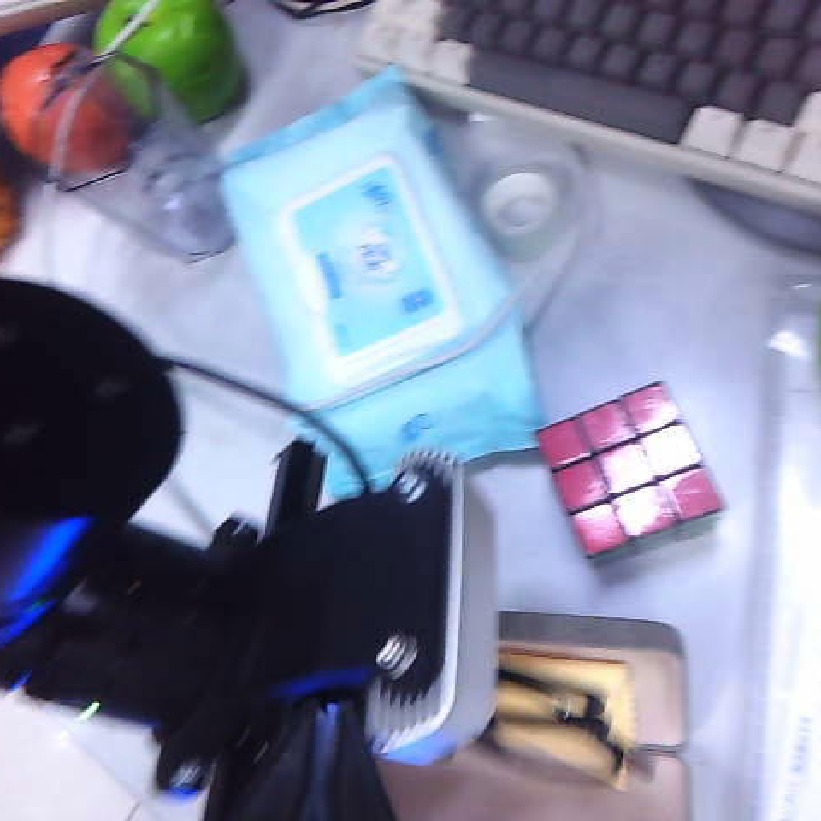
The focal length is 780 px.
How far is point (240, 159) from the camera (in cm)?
44.5
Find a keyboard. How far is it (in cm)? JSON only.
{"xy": [796, 103], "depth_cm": 34.8}
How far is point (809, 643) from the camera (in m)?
0.324
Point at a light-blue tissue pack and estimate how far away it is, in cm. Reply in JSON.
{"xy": [375, 269], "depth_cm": 39.4}
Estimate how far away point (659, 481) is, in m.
0.311
